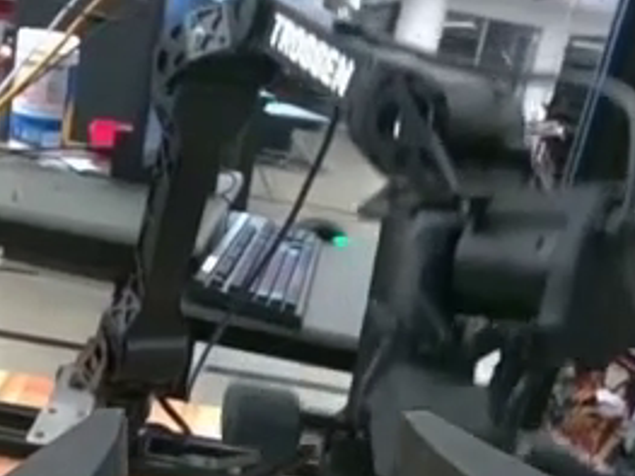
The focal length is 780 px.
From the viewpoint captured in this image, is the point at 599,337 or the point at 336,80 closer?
the point at 599,337

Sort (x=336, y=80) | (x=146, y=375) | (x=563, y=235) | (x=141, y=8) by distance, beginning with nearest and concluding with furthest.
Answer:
(x=563, y=235)
(x=336, y=80)
(x=146, y=375)
(x=141, y=8)

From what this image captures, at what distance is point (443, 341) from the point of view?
39.1 cm

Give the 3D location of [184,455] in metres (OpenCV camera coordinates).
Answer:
(-0.133, 0.217, 0.758)

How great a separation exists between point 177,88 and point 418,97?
24.6 cm

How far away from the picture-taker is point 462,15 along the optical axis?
5072mm

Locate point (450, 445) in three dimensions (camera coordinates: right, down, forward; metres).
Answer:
(0.015, 0.025, 0.094)

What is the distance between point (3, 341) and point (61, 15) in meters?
1.897

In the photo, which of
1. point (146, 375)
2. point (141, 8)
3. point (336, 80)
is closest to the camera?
point (336, 80)

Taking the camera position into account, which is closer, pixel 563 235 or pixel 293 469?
pixel 563 235

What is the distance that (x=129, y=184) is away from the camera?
4.172 ft

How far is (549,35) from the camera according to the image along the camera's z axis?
5.134 meters

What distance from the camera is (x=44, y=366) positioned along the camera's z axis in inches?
105.94

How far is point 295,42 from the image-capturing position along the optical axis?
19.63 inches

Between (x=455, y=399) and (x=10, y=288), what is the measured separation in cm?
329.2

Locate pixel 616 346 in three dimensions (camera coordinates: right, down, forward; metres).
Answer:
(0.129, 0.049, 0.363)

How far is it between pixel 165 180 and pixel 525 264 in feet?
1.117

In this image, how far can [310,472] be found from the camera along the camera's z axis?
0.765 meters

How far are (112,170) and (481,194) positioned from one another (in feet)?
3.345

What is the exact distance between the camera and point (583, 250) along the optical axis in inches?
13.62

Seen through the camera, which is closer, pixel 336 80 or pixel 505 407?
pixel 505 407

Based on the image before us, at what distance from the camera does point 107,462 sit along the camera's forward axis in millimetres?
83

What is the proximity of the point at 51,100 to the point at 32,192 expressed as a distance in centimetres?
29.5
